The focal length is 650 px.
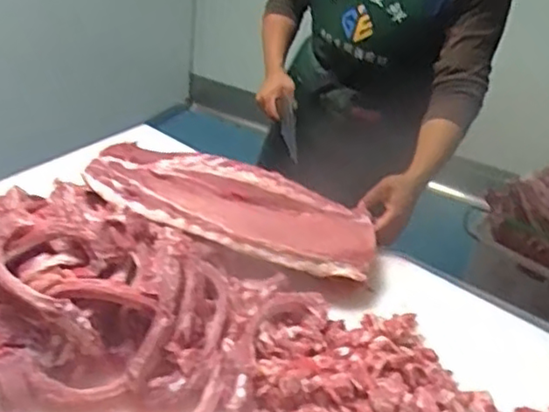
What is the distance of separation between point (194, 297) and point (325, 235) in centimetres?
28.6

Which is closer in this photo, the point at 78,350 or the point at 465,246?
the point at 78,350

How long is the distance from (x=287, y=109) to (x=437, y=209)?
0.879m

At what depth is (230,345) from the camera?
889 mm

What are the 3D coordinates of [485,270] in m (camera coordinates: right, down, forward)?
(0.692, 0.213, 2.180)

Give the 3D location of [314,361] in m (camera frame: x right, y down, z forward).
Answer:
(0.054, 0.213, 0.894)

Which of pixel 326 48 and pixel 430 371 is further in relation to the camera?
pixel 326 48

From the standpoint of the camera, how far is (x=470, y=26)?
1.216m

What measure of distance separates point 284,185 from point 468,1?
0.498 metres

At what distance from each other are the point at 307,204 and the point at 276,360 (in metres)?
0.312

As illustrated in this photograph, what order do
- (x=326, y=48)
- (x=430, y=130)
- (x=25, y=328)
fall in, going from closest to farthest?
(x=25, y=328)
(x=430, y=130)
(x=326, y=48)

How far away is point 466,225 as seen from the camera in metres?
2.073

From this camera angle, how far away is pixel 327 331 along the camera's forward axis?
3.144 ft

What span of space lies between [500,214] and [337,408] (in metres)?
1.356

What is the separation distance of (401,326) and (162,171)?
444 mm

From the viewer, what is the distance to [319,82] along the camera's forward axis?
1.377 meters

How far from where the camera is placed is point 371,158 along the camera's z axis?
4.904 feet

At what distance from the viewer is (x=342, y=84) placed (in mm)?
1378

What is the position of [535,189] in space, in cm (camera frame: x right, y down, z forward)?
(76.7, -4.9, 196.4)

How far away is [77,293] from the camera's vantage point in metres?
0.838

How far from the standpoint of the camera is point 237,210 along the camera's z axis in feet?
3.467

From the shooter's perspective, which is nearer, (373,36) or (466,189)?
(373,36)

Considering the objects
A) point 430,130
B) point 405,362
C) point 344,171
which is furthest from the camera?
point 344,171
